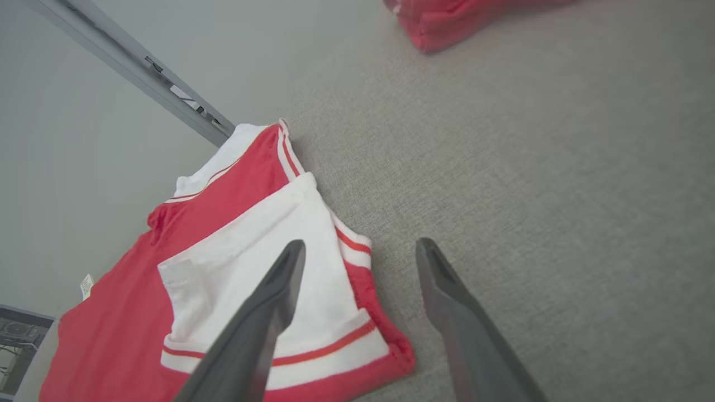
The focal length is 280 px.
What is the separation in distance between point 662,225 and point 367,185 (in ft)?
0.42

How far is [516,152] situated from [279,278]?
0.12 m

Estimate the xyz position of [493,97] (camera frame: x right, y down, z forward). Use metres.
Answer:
(0.074, -0.068, 0.148)

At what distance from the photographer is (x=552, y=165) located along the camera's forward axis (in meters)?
0.12

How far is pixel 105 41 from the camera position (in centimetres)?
50.2

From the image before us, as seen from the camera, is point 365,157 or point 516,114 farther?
point 365,157

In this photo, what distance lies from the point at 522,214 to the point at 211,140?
743 mm

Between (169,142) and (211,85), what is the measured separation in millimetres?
177

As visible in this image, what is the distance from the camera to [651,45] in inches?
4.48

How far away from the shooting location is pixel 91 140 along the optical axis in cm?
60.1

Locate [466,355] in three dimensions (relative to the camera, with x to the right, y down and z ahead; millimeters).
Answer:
(25, 31, 63)

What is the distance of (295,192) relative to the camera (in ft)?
0.64

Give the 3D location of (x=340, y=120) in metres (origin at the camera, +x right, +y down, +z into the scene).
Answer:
(-0.014, -0.082, 0.220)

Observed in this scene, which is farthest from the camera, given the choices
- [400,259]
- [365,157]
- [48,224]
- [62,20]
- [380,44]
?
[48,224]

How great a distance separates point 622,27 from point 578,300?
0.14 meters

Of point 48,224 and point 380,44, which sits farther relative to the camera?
point 48,224

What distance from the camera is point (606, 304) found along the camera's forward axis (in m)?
0.09

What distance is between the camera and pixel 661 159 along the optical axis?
95 mm

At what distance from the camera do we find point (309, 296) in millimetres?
147

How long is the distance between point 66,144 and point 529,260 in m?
0.89

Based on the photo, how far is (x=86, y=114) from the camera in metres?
0.56

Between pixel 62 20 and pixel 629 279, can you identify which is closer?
pixel 629 279

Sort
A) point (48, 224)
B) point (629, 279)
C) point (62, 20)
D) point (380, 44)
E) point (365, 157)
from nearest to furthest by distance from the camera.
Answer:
point (629, 279)
point (365, 157)
point (380, 44)
point (62, 20)
point (48, 224)
